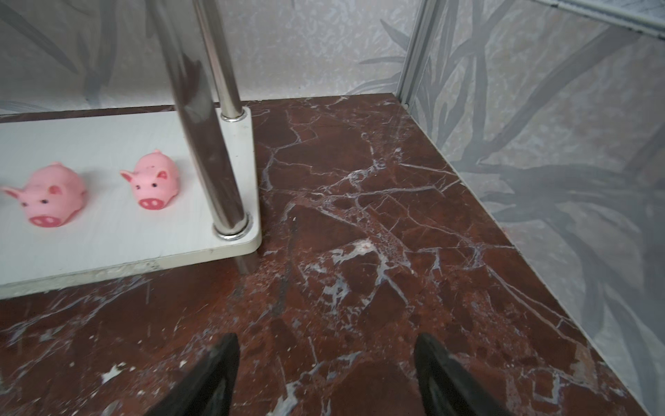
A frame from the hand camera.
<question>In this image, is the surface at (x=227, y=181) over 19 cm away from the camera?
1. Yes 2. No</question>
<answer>2. No</answer>
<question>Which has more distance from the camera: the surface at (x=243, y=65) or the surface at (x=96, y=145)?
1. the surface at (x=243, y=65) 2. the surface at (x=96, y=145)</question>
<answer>1. the surface at (x=243, y=65)</answer>
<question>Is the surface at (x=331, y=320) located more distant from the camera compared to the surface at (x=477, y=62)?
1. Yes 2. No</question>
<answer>2. No</answer>
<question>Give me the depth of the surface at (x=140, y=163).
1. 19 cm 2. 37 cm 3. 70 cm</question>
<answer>1. 19 cm</answer>
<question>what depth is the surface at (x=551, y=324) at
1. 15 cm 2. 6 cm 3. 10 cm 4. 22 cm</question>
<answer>4. 22 cm</answer>
